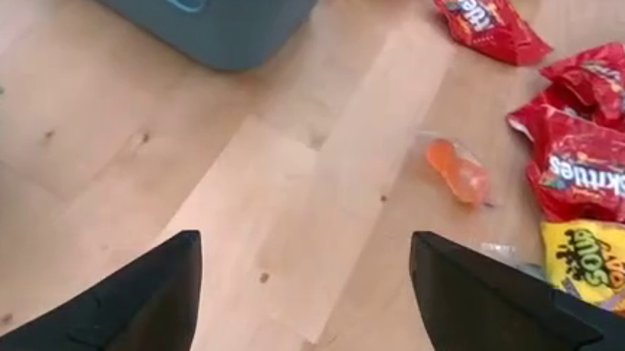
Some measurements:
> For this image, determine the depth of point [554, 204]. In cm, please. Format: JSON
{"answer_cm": 28.7}
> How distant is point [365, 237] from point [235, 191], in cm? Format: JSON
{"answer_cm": 7.5}
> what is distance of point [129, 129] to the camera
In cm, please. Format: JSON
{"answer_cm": 25.4}
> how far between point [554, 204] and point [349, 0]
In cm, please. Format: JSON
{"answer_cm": 19.7}
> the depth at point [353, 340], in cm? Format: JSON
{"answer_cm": 22.9}
